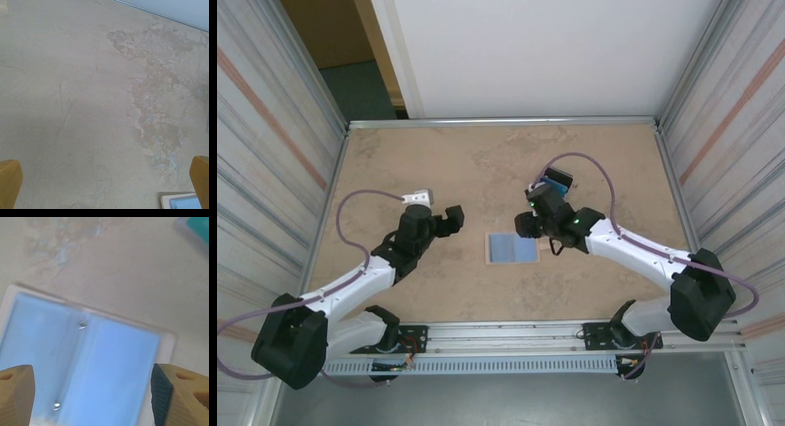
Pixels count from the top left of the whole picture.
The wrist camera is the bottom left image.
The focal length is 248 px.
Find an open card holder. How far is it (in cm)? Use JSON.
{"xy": [50, 339], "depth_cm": 22.4}
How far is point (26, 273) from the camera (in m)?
0.246
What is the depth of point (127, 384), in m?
0.205
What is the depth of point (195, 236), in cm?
22.0
